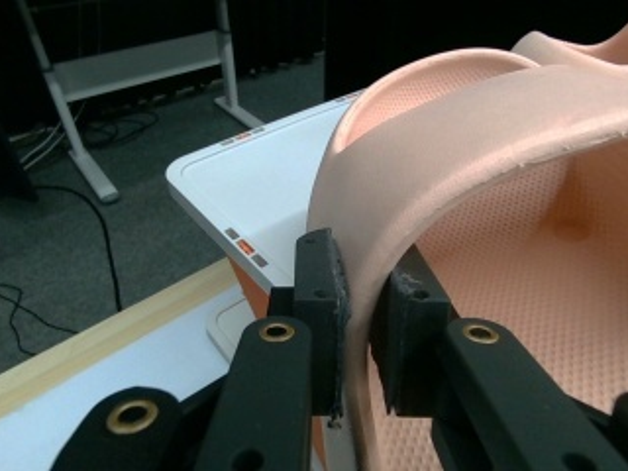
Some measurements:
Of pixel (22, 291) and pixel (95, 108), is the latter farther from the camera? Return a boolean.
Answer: true
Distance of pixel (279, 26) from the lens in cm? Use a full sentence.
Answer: The distance from the camera to pixel (279, 26) comes out to 248 centimeters.
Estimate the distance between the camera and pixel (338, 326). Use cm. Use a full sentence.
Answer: The distance between the lens and pixel (338, 326) is 8 centimeters.
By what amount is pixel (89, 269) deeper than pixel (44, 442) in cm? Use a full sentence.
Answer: The difference in camera distance, pixel (89, 269) minus pixel (44, 442), is 104 centimeters.
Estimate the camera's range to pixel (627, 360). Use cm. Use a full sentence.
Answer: Pixel (627, 360) is at a depth of 15 centimeters.
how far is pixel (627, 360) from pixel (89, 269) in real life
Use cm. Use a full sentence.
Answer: Taking depth into account, pixel (89, 269) and pixel (627, 360) are 147 centimeters apart.
